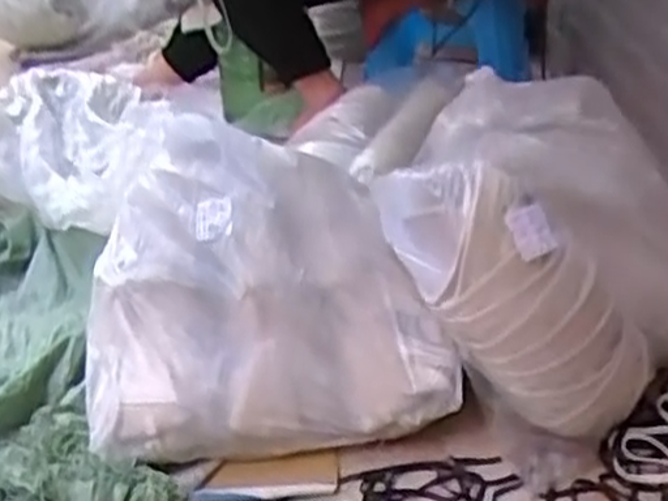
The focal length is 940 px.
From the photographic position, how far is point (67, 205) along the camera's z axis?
4.932 ft

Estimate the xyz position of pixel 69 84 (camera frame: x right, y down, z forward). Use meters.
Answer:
(-0.522, -0.329, 1.883)

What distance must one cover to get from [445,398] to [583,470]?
16.9 centimetres

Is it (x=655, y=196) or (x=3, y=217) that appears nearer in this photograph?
(x=655, y=196)

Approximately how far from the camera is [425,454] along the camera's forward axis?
1057mm

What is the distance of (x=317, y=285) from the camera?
1082 mm

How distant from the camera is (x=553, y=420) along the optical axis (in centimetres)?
100.0

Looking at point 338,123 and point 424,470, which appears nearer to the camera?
point 424,470

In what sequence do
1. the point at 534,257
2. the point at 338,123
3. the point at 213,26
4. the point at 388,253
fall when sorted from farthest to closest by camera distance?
the point at 213,26
the point at 338,123
the point at 388,253
the point at 534,257

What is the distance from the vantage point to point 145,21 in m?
2.577

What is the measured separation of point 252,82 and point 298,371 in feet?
3.336

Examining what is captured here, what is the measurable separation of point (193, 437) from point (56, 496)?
0.496 feet

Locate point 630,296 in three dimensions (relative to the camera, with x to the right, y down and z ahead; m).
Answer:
(0.350, 0.055, 1.097)

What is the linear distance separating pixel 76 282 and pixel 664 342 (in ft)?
2.804

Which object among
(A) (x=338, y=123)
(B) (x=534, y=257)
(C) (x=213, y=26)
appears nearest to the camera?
(B) (x=534, y=257)

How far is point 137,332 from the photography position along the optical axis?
3.435 feet

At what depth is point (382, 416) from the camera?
105.1 centimetres

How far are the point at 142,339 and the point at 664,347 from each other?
61.8cm

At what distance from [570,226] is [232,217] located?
385 mm

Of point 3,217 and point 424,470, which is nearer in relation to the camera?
point 424,470

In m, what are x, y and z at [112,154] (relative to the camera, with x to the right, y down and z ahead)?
(-0.385, -0.167, 1.658)

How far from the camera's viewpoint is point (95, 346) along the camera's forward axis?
3.650 feet

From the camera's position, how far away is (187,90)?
203.3 cm
